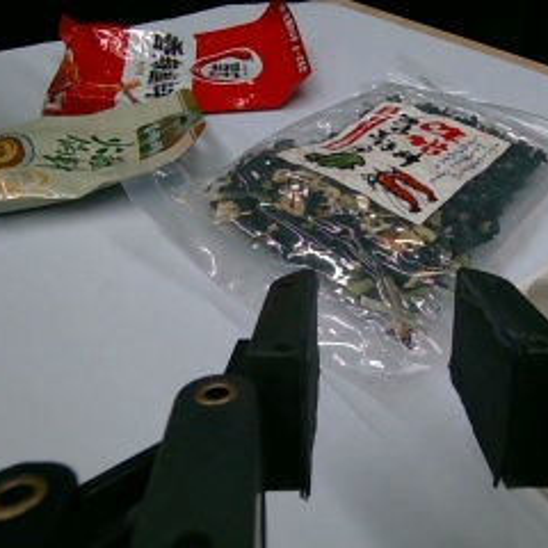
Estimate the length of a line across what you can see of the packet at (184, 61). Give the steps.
True span ≈ 20.1 cm
Endpoints: (57, 71), (305, 52)
Apparent span = sqrt((305 - 57)^2 + (71 - 52)^2) = 249 px
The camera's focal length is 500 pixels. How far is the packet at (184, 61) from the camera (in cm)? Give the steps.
Depth = focal length * true span / apparent span = 500 * 20.1 / 249 = 40.4 cm
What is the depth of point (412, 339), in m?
0.212
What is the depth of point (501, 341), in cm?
7.6
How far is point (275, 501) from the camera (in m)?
0.173
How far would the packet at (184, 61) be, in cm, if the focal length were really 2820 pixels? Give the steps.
Depth = focal length * true span / apparent span = 2820 * 20.1 / 249 = 227.6 cm
